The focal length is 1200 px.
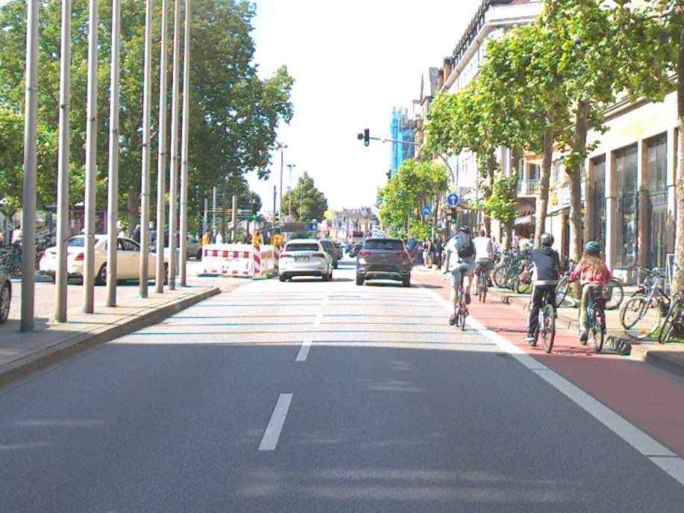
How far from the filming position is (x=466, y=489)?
7.52m

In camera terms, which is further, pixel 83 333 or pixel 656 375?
pixel 83 333

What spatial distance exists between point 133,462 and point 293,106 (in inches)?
2676

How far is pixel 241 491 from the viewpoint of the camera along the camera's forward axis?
24.5ft

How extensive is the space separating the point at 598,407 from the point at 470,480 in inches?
153

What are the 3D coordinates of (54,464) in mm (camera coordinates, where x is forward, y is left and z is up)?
(8474, 1978, -1367)

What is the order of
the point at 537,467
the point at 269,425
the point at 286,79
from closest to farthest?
the point at 537,467 → the point at 269,425 → the point at 286,79

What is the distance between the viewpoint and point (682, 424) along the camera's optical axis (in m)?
10.2

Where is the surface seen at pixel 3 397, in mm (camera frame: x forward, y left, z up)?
(11951, 3281, -1303)

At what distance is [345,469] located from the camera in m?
8.15

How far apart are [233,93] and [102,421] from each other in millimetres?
65061

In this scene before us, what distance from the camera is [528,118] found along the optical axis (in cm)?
3561

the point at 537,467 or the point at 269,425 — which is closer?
the point at 537,467

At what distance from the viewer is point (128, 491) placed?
7.48m

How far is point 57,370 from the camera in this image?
14.1 metres

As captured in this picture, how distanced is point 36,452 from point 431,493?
10.3 feet

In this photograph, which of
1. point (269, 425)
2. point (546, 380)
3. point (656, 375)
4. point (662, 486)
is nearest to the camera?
point (662, 486)

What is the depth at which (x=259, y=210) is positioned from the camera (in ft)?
203

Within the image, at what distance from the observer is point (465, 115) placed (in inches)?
1551

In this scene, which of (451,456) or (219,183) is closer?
(451,456)

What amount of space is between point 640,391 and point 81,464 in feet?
20.9

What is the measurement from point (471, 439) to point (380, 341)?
8.50 m

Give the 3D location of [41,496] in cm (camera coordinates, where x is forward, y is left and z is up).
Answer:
(742, 181, -138)
